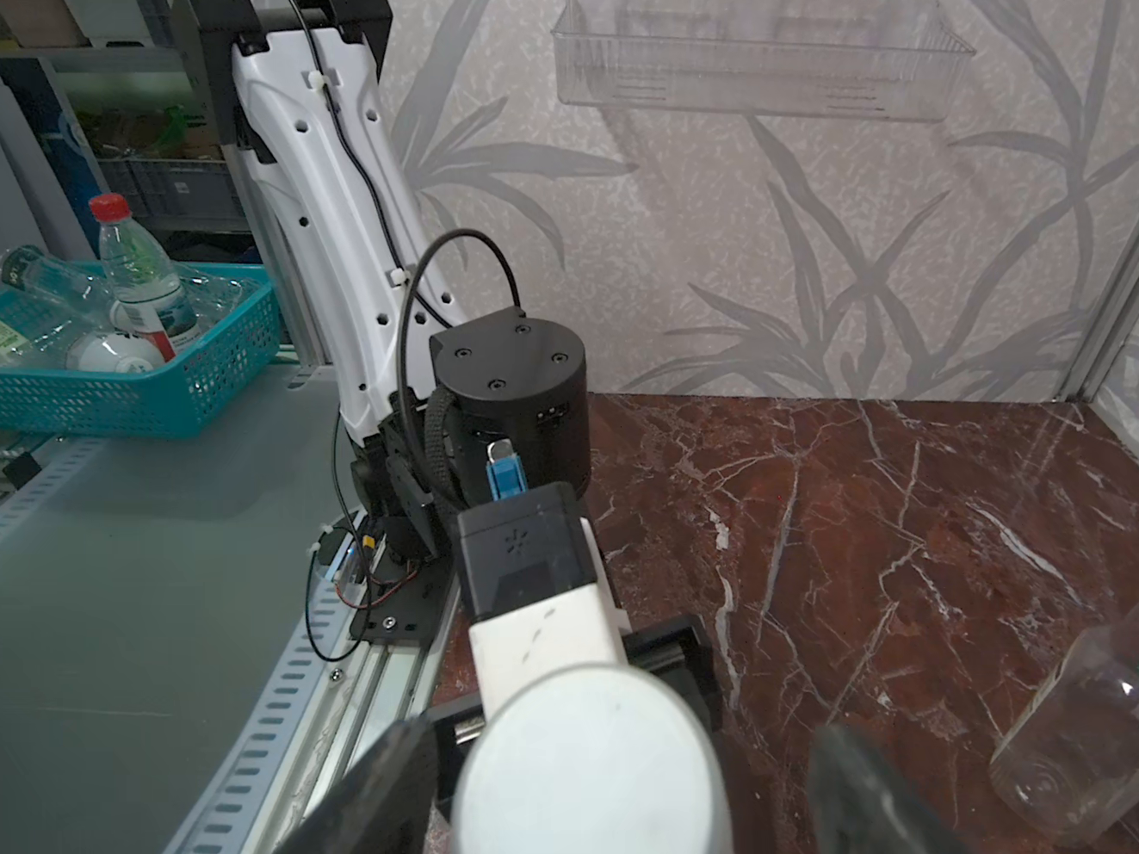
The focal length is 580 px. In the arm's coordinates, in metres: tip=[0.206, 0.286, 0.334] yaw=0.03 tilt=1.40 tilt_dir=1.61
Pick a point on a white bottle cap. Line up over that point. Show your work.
White bottle cap: at (588, 797)
Where the gripper would land: (621, 746)
Offset right in the picture ≈ -0.004 m
Offset up in the picture ≈ -0.011 m
Picture right, in the arm's axes = (cos(yaw), sin(yaw)) = (cos(0.03), sin(0.03)) = (1.000, 0.030)
Picture up, in the arm's axes = (-sin(yaw), cos(yaw)) = (-0.030, 1.000)
Move = offset right × picture right + offset up × picture up = -0.004 × (1.000, 0.030) + (-0.011) × (-0.030, 1.000) = (-0.004, -0.011) m
New position = tip + move = (0.206, 0.286) + (-0.004, -0.011) = (0.202, 0.275) m
Length of the move = √((-0.004)² + (-0.011)²) = 0.012 m
Already lined up (within 0.02 m)? 0.012 < 0.02, so yes
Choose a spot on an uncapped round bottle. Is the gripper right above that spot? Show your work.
Uncapped round bottle: at (1124, 715)
Where the gripper would land: (621, 746)
Offset right in the picture ≈ 0.265 m
Offset up in the picture ≈ 0.116 m
Picture right, in the arm's axes = (cos(yaw), sin(yaw)) = (cos(0.03), sin(0.03)) = (1.000, 0.030)
Picture up, in the arm's axes = (-sin(yaw), cos(yaw)) = (-0.030, 1.000)
Move = offset right × picture right + offset up × picture up = 0.265 × (1.000, 0.030) + 0.116 × (-0.030, 1.000) = (0.262, 0.124) m
New position = tip + move = (0.206, 0.286) + (0.262, 0.124) = (0.468, 0.410) m
Length of the move = √(0.262² + 0.124²) = 0.290 m
Lined up (within 0.02 m)? 0.290 ≥ 0.02, so no
